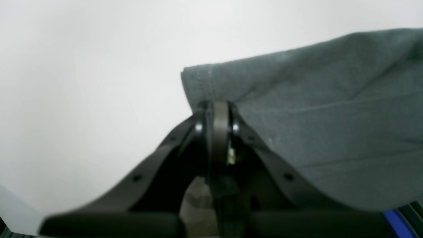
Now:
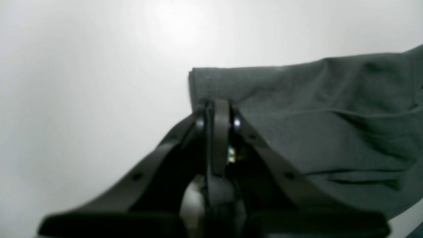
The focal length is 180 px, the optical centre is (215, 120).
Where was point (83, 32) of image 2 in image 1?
out of view
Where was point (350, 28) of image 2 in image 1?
out of view
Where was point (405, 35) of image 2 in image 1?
out of view
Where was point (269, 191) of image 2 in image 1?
on the gripper
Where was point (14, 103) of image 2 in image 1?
out of view
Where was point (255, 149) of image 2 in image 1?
on the gripper
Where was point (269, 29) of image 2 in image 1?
out of view
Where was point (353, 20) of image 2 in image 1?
out of view
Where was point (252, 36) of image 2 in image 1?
out of view
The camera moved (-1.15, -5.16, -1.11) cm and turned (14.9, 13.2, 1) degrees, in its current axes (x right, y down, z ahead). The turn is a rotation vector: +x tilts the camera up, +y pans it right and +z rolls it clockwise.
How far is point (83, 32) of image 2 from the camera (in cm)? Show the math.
Match in image 1: out of view, so can't triangulate
Estimated depth ≈ 11.1 cm
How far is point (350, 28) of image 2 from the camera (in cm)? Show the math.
Match in image 1: out of view, so can't triangulate
Estimated depth ≈ 14.5 cm
